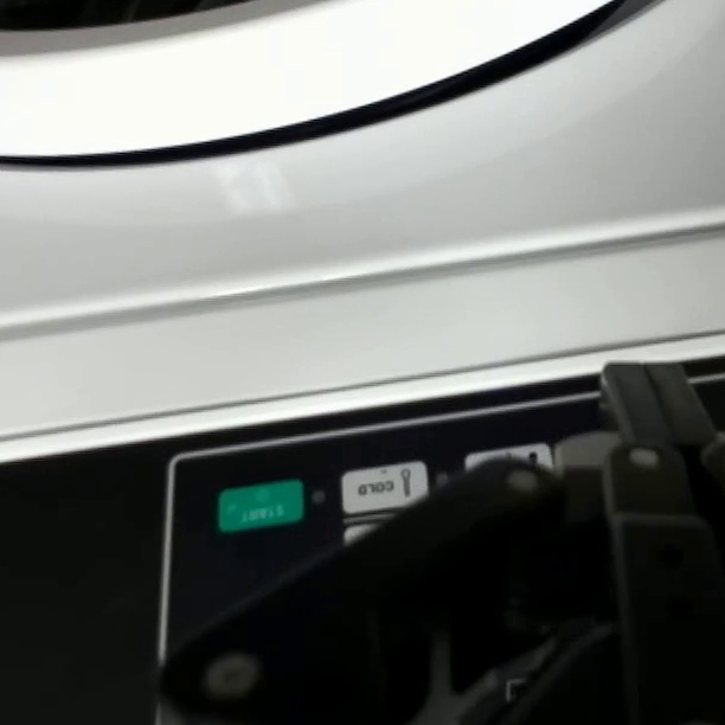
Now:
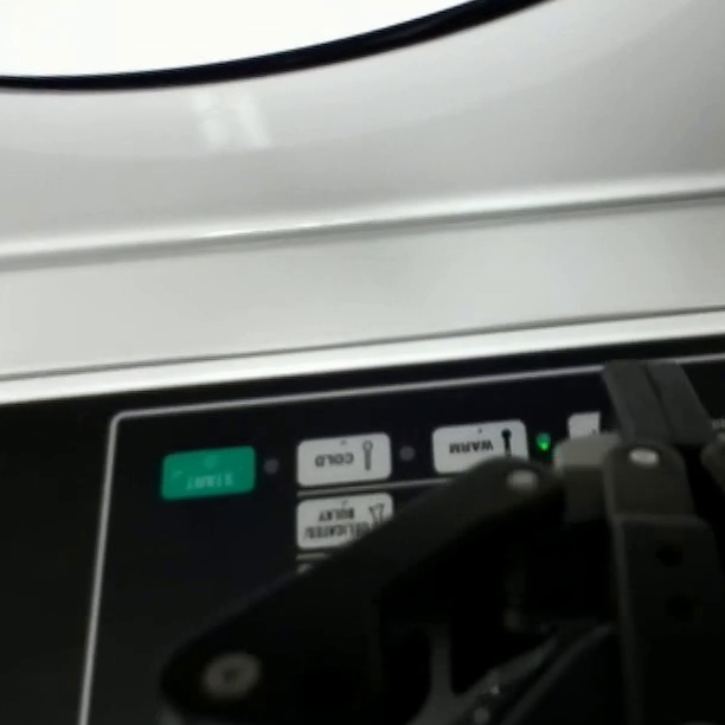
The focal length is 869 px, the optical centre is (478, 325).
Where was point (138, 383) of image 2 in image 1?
[192, 427]
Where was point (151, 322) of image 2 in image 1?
[200, 372]
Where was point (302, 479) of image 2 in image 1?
[347, 507]
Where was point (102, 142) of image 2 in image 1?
[145, 211]
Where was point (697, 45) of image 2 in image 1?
[686, 95]
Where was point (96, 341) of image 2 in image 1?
[150, 391]
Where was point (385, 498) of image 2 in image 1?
hidden
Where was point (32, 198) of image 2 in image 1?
[84, 265]
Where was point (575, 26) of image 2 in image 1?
[573, 84]
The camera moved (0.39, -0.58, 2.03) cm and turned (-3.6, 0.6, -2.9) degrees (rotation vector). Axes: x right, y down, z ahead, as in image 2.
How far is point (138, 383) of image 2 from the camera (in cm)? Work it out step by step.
In image 1: (192, 427)
Lens distortion: small
With the camera's turn undone = (192, 427) rotated by (3.6, -0.6, 2.9) degrees = (180, 357)
Parallax in x = 180 - 138 = 42 px
Pixels from centre = 180 - 478 = -298 px
Depth = (focal length * move right - pixels from centre * move ahead) / parallax = (869 * 0.39 - (-298) * 2.03) / 42 = (338.91 - (-604.94)) / 42 = 943.85 / 42 = 22.5 cm
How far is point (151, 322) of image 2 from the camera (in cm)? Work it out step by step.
In image 1: (200, 372)
Lens distortion: small
With the camera's turn undone = (200, 372) rotated by (3.6, -0.6, 2.9) degrees = (190, 303)
Parallax in x = 190 - 151 = 39 px
Pixels from centre = 190 - 478 = -288 px
Depth = (focal length * move right - pixels from centre * move ahead) / parallax = (869 * 0.39 - (-288) * 2.03) / 39 = (338.91 - (-584.64)) / 39 = 923.55 / 39 = 23.7 cm
